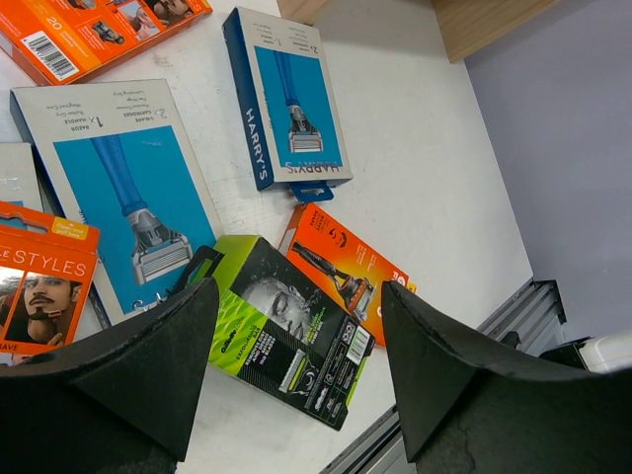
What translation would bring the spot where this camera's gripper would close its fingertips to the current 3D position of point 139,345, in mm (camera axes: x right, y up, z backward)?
(-33, -6, 65)

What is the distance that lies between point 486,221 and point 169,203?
578 millimetres

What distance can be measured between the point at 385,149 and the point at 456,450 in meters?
0.518

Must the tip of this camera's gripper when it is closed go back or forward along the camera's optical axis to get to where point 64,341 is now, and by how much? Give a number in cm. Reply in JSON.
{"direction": "forward", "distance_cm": 8.4}

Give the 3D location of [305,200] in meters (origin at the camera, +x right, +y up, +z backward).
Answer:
(-0.009, 0.043, -0.413)

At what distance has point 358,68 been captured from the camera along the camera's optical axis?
0.550 metres

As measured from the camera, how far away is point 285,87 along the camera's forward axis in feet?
1.364

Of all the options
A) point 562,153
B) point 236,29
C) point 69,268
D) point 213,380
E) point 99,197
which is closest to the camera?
point 69,268

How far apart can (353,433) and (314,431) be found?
0.055m

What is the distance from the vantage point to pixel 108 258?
0.280 m

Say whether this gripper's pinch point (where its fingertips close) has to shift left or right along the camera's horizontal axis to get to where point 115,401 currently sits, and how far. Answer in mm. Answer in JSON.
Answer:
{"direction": "left", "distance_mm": 33}

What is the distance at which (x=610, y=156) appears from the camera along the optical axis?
0.688 metres

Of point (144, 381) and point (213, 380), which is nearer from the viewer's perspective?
point (144, 381)

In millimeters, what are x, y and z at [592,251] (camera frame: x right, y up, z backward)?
(545, -20, -750)

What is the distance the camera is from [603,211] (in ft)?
2.356

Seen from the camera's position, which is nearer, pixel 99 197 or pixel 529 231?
pixel 99 197

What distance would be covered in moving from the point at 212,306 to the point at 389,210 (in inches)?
16.75

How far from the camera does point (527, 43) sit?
733 millimetres

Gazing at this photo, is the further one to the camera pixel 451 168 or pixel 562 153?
pixel 562 153

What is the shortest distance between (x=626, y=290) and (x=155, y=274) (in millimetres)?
835

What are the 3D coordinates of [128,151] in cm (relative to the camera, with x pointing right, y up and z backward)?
(-14.5, 7.0, -30.2)

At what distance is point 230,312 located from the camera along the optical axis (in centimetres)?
27.4

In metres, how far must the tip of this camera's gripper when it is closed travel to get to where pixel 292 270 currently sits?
0.166

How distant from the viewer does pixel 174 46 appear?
378mm

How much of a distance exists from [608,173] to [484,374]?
2.710 feet

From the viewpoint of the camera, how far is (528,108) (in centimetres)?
76.2

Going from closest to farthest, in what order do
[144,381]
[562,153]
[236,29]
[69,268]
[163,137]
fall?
[144,381]
[69,268]
[163,137]
[236,29]
[562,153]
